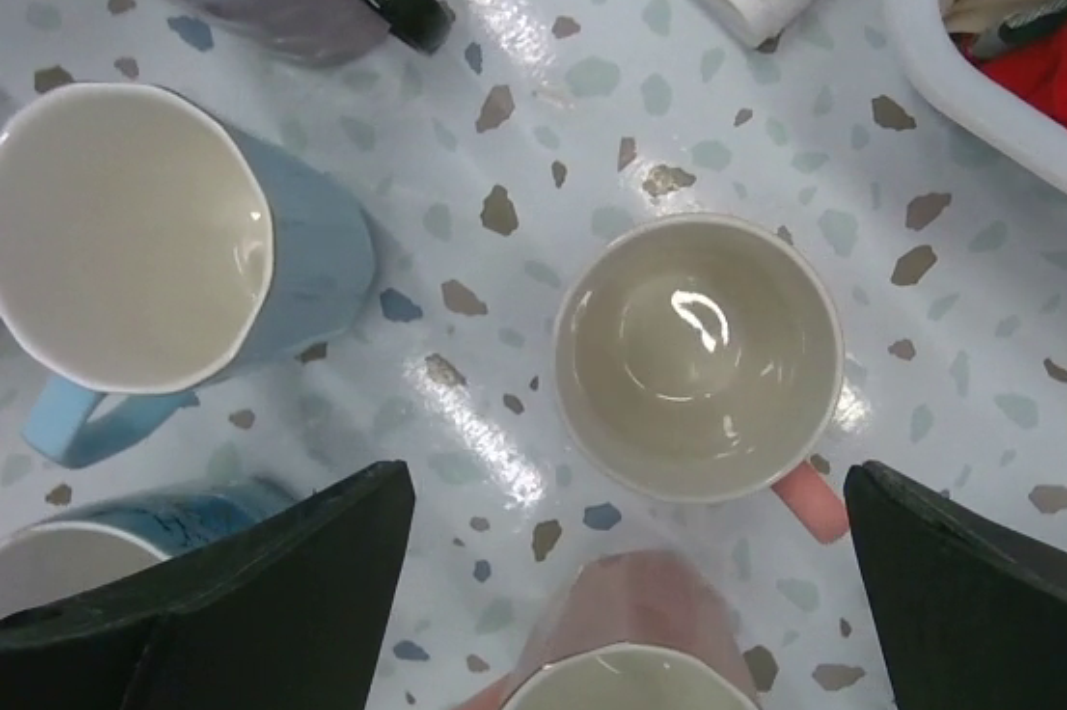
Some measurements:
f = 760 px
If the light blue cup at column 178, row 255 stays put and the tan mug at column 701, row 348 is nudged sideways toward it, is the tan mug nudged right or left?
Left.
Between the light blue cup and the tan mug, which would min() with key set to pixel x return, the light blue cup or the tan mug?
The light blue cup.
